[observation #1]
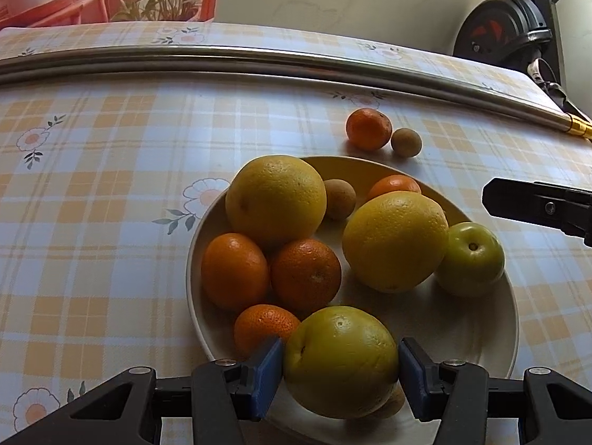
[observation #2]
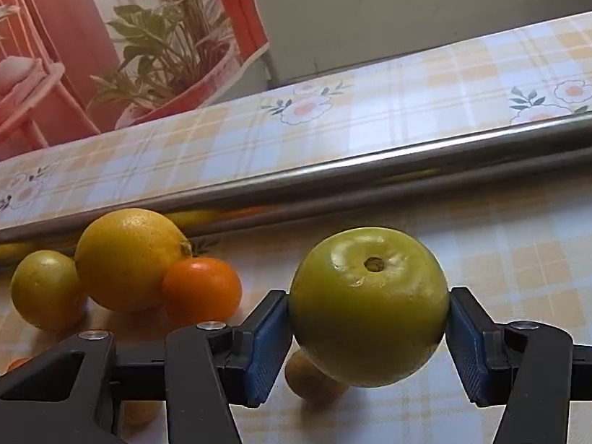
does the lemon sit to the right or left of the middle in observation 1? right
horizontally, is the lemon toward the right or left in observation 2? left
